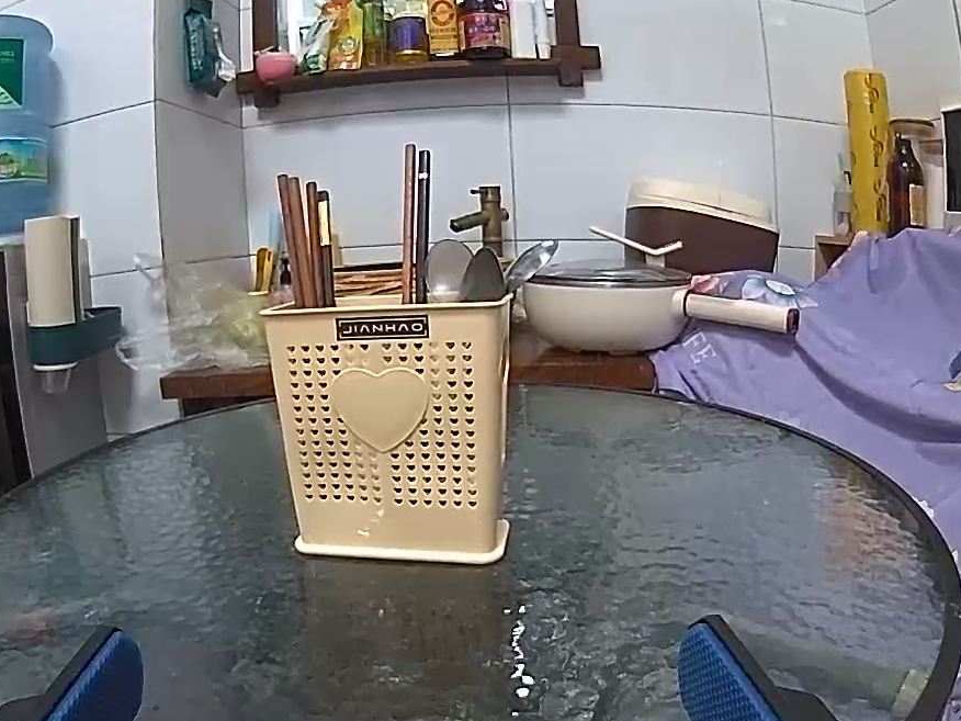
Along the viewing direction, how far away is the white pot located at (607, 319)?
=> Approximately 0.965m.
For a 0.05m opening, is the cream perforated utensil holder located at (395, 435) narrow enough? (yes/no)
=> No.
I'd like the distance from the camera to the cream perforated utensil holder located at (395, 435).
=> The cream perforated utensil holder located at (395, 435) sits about 0.385m away.
